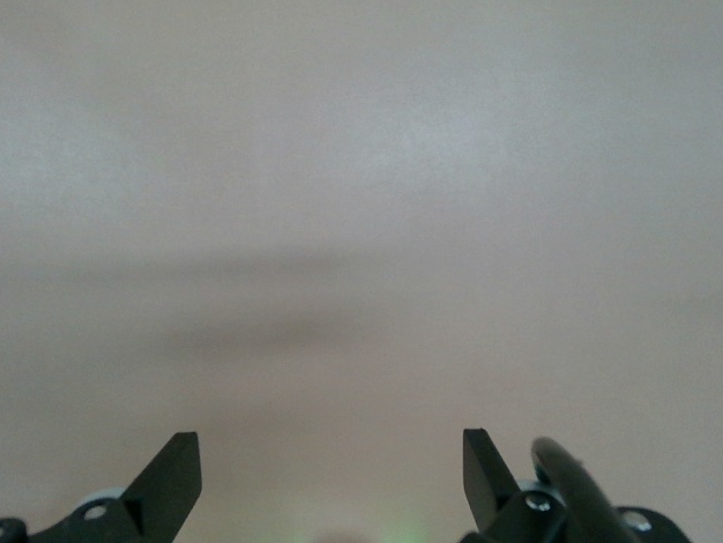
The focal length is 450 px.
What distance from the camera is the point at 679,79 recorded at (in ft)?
1.870

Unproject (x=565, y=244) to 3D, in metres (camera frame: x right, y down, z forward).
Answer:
(0.279, -0.037, 0.610)

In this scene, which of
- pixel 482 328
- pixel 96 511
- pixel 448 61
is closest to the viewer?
pixel 96 511

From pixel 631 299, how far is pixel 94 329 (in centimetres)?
76.0

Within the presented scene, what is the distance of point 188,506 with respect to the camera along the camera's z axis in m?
0.140

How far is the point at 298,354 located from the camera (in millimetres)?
637

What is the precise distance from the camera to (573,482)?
11.1 cm

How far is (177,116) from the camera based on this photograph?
22.80 inches

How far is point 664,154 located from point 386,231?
38.3 centimetres

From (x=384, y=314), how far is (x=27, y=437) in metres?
0.561

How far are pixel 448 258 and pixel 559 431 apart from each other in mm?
314

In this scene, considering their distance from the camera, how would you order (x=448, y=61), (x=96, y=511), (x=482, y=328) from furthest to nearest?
(x=482, y=328) → (x=448, y=61) → (x=96, y=511)

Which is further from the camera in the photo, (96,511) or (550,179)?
(550,179)

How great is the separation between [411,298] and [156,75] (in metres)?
0.445

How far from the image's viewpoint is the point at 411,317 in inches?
24.72

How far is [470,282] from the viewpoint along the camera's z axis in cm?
61.9

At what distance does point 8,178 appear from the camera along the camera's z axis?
0.592 meters

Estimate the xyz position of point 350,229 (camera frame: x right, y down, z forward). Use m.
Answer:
(-0.015, -0.057, 0.606)

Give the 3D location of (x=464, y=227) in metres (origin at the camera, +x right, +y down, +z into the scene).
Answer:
(0.140, -0.060, 0.606)

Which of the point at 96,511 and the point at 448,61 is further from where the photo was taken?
the point at 448,61

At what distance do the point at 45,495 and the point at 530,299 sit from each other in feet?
2.555

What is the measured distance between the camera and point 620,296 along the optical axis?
622mm
